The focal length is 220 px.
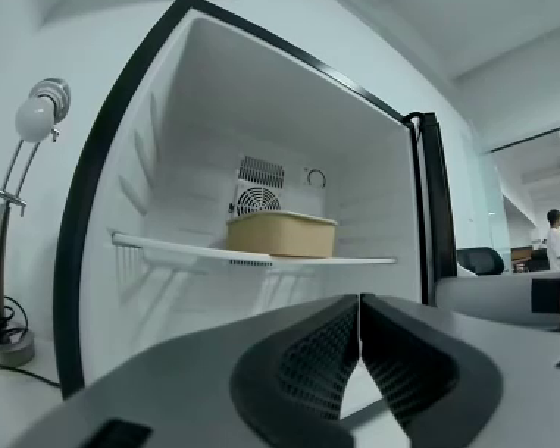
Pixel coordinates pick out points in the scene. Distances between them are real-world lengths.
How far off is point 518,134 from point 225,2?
286.5 centimetres

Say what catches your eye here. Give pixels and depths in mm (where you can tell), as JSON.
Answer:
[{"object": "round fan grille", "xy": [260, 191], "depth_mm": 426}, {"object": "wire shelf", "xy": [174, 250]}, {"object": "container", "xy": [281, 234], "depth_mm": 241}]

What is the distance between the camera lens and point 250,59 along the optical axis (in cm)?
24.2

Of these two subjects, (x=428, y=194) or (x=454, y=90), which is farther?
(x=454, y=90)

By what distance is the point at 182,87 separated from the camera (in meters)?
0.28

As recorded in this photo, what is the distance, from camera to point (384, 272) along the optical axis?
34.5cm

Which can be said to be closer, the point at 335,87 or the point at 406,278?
the point at 335,87

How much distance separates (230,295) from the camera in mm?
387

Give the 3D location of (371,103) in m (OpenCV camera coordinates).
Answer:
(0.133, -0.187, 0.289)

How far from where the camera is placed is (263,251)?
24.7 centimetres

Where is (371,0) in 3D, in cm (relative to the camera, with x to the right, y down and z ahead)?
(62.4, -189.9, 120.6)

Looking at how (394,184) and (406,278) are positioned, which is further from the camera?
(394,184)

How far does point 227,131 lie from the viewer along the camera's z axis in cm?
40.5

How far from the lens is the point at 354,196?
0.43 meters

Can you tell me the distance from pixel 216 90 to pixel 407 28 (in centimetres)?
244.9

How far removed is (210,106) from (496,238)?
233.4 centimetres

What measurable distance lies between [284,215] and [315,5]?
1.26 m

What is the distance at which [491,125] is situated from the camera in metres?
1.60
